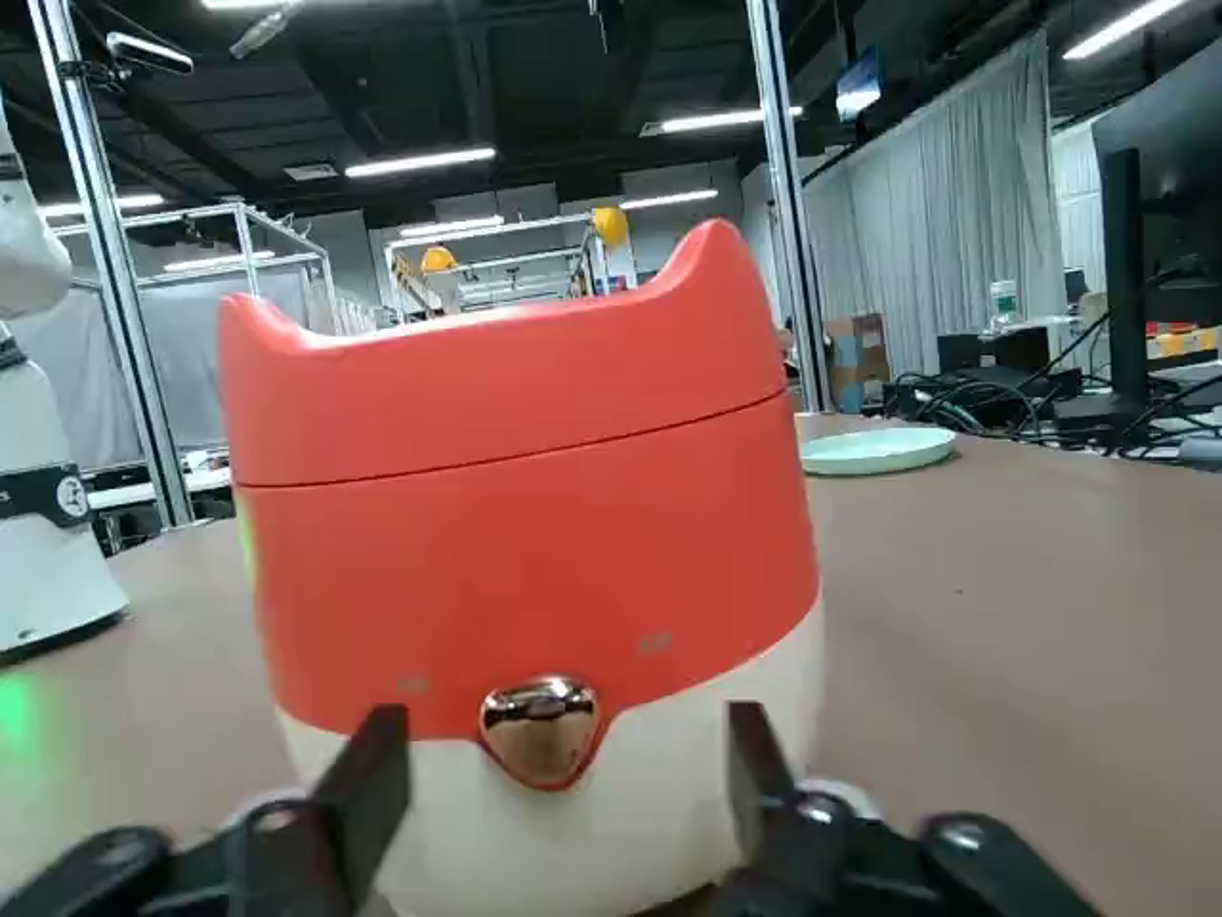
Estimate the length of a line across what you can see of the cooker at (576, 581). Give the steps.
Physical size ≈ 15.3 cm
Endpoints: (260, 631), (815, 545)
Size in the image = √((815 − 260)² + (631 − 545)²) = 562 px
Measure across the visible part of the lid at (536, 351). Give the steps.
Physical size ≈ 14.2 cm
Endpoints: (223, 402), (768, 314)
Size in the image = √((768 − 223)² + (402 − 314)²) = 552 px
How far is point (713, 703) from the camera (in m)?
0.182
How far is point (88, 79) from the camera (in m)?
1.159
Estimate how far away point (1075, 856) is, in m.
0.215
